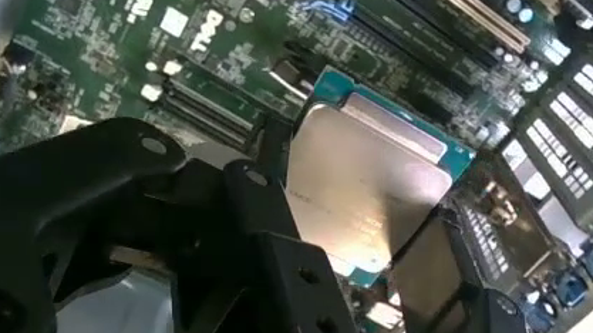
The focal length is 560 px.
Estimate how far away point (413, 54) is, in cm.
33.4
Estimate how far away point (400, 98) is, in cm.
34.8
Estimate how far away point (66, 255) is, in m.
0.09
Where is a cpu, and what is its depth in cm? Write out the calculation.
Position in the image: (363, 184)
Opposite edges: (291, 142), (421, 221)
Span in pixels = sqrt((421 - 291)^2 + (221 - 142)^2) = 152 px
Actual span: about 4.0 cm
Distance from the camera = focal length * actual span / span in pixels = 560 * 4.0 / 152 = 14.7 cm
